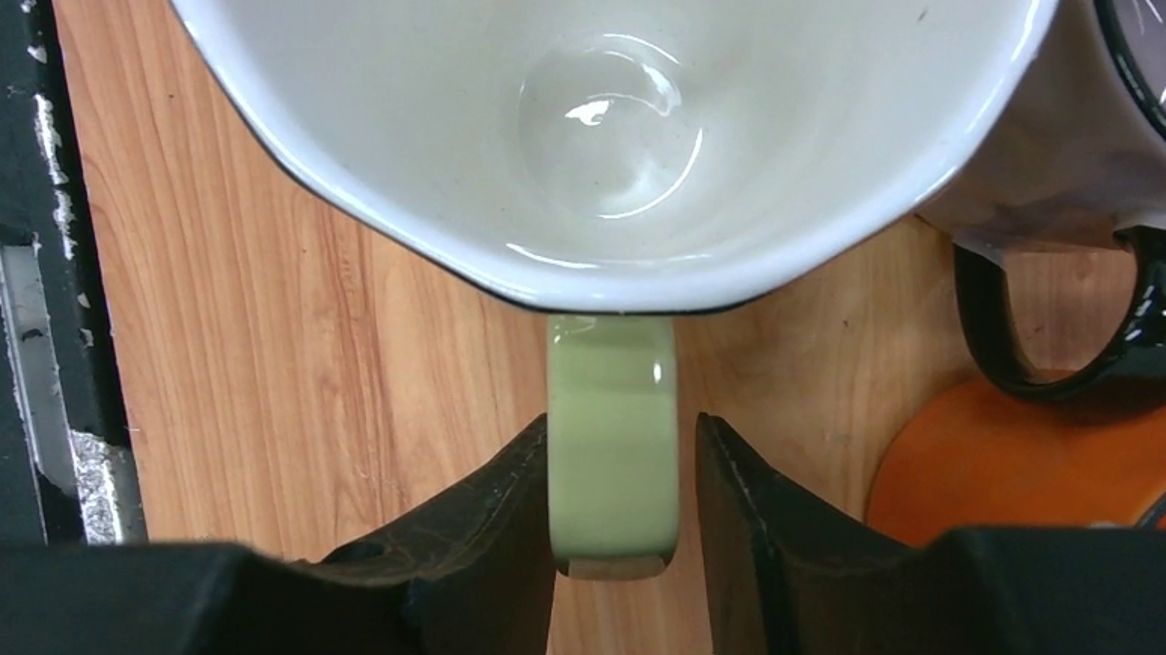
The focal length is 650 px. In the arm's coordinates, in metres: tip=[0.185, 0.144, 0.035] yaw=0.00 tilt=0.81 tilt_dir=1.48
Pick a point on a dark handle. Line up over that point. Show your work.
Dark handle: pixel (1151, 362)
Spot straight below the gripper: (606, 435)
Gap right in the picture ≈ 0.084 m
Gap up in the picture ≈ 0.021 m
Picture right, in the arm's axes = (cos(yaw), sin(yaw)) = (cos(0.00), sin(0.00)) = (1.000, 0.000)
Picture up, in the arm's axes = (-sin(yaw), cos(yaw)) = (0.000, 1.000)
Move = gap right × picture right + gap up × picture up = 0.084 × (1.000, 0.000) + 0.021 × (0.000, 1.000) = (0.084, 0.021) m
New position = tip + move = (0.185, 0.144) + (0.084, 0.021) = (0.269, 0.165) m
Distance to move = √(0.084² + 0.021²) = 0.087 m
Lined up before moving (within 0.02 m)? 0.087 ≥ 0.02, so no
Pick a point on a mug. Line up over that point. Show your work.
Mug: pixel (627, 157)
Spot straight below the gripper: (606, 435)
Gap right in the picture ≈ 0.007 m
Gap up in the picture ≈ 0.067 m
Picture right, in the arm's axes = (cos(yaw), sin(yaw)) = (cos(0.00), sin(0.00)) = (1.000, 0.000)
Picture up, in the arm's axes = (-sin(yaw), cos(yaw)) = (0.000, 1.000)
Move = gap right × picture right + gap up × picture up = 0.007 × (1.000, 0.000) + 0.067 × (0.000, 1.000) = (0.007, 0.067) m
New position = tip + move = (0.185, 0.144) + (0.007, 0.067) = (0.192, 0.211) m
Distance to move = √(0.007² + 0.067²) = 0.067 m
Lined up before moving (within 0.02 m)? 0.067 ≥ 0.02, so no
